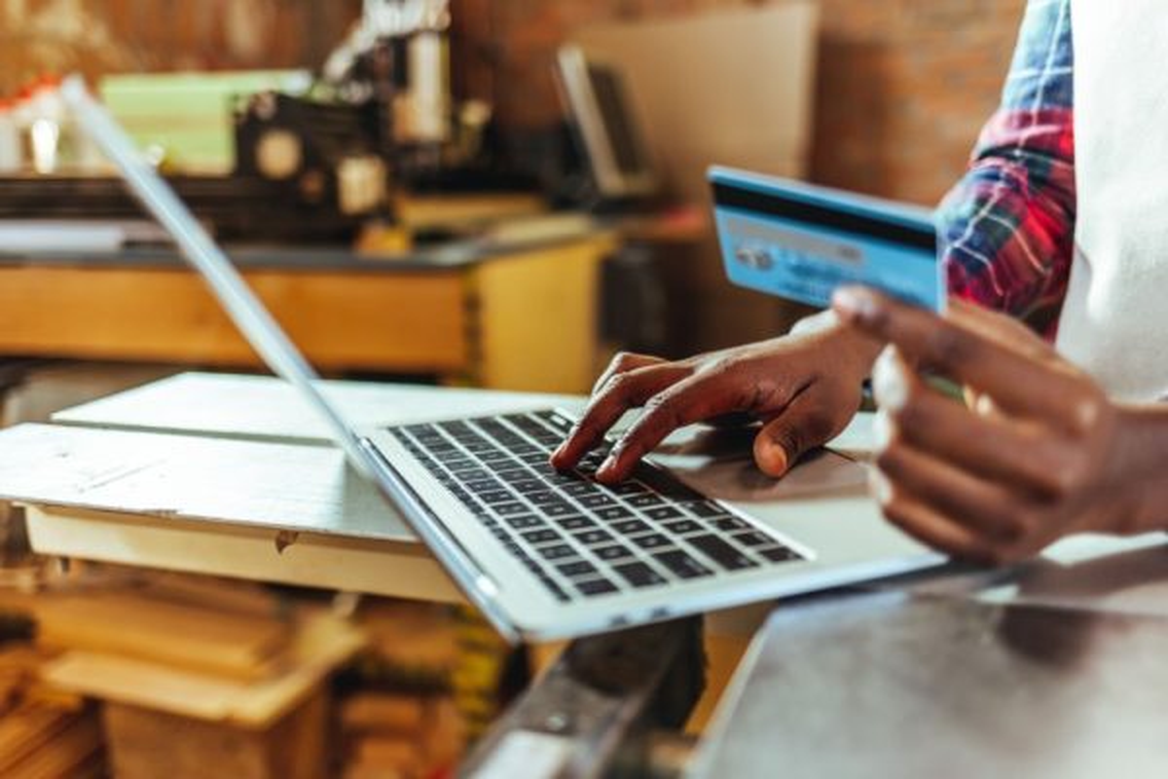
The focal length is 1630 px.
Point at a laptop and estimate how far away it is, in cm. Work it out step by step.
Pixel: (530, 505)
Edges: (63, 92), (919, 567)
Size in the image = sqrt((919 - 63)^2 + (567 - 92)^2) = 979 px
Physical size ≈ 34.6 cm
Distance from the camera = focal length * physical size / size in the image = 1630 * 34.6 / 979 = 57.6 cm
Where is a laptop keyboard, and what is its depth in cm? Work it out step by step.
Pixel: (584, 509)
Edges: (390, 431), (799, 559)
Size in the image = sqrt((799 - 390)^2 + (559 - 431)^2) = 429 px
Physical size ≈ 15.7 cm
Distance from the camera = focal length * physical size / size in the image = 1630 * 15.7 / 429 = 59.7 cm
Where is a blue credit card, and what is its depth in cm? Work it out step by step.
Pixel: (824, 240)
Edges: (715, 217), (943, 269)
Size in the image = sqrt((943 - 715)^2 + (269 - 217)^2) = 234 px
Physical size ≈ 7.8 cm
Distance from the camera = focal length * physical size / size in the image = 1630 * 7.8 / 234 = 54.3 cm
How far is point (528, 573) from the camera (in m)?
0.54
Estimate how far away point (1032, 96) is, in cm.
87.7
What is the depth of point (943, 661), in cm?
50.5
